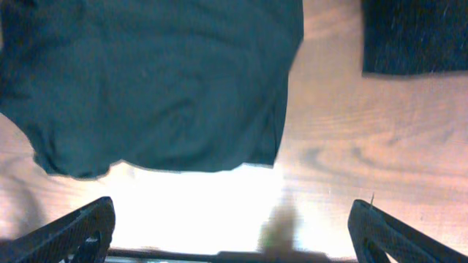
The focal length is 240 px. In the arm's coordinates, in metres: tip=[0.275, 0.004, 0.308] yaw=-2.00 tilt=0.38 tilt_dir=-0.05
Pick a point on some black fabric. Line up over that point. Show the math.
Black fabric: pixel (143, 82)
Spot straight below the gripper: (260, 137)
Offset right in the picture ≈ -0.215 m
Offset up in the picture ≈ 0.096 m
Picture right, in the arm's axes = (cos(yaw), sin(yaw)) = (cos(-2.00), sin(-2.00)) = (-0.416, -0.909)
Picture up, in the arm's axes = (-sin(yaw), cos(yaw)) = (0.909, -0.416)
Move = offset right · picture right + offset up · picture up = -0.215 · (-0.416, -0.909) + 0.096 · (0.909, -0.416) = (0.177, 0.155) m
New position = tip + move = (0.275, 0.004) + (0.177, 0.155) = (0.452, 0.159) m
Distance to move = √(0.177² + 0.155²) = 0.235 m
Lined up before moving (within 0.02 m)? 0.235 ≥ 0.02, so no
